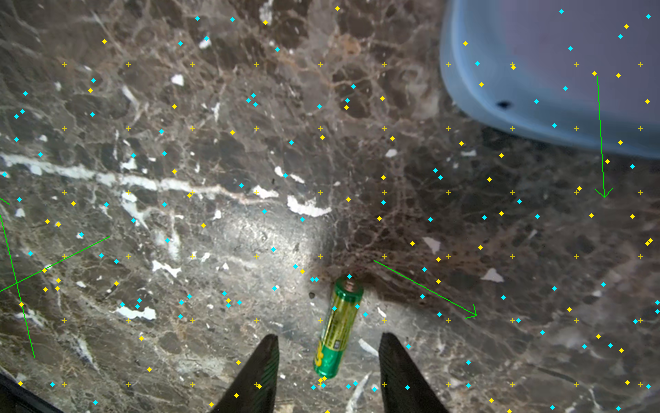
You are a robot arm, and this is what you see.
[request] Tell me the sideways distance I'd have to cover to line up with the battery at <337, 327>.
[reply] 0.004 m right.
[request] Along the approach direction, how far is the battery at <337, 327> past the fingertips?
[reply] 0.012 m.
